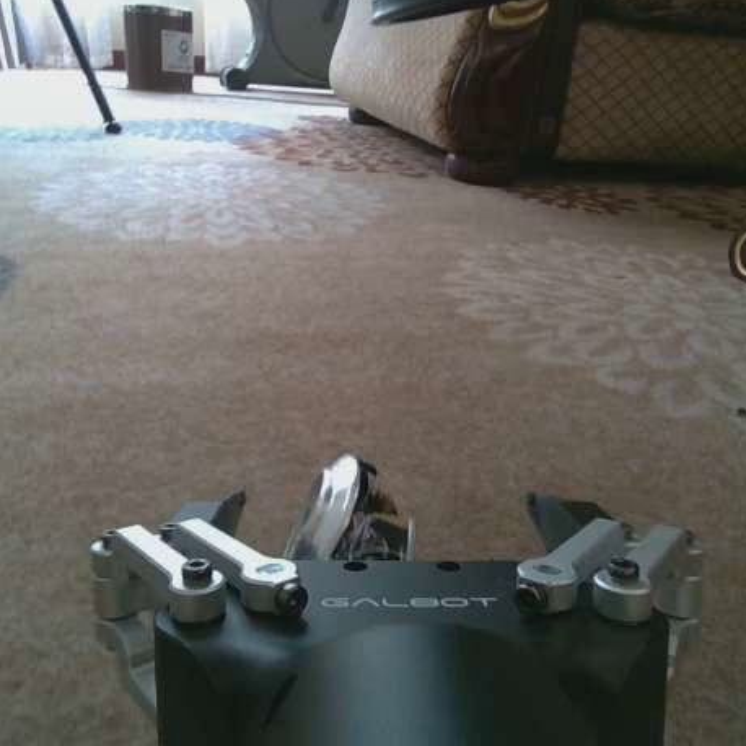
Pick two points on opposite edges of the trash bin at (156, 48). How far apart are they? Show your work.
Physical size ≈ 21.7 cm
Opposite edges: (126, 48), (193, 48)
Size in pixels = 193 - 126 = 67 px
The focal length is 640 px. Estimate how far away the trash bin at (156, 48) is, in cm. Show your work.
Distance = focal length × physical size / size in pixels = 640 × 21.7 / 67 = 207.3 cm
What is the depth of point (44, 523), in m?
0.271
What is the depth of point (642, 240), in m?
0.799
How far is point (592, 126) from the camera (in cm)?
106.7
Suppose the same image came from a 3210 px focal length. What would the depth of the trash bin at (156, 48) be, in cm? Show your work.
Distance = focal length × physical size / size in pixels = 3210 × 21.7 / 67 = 1039.7 cm
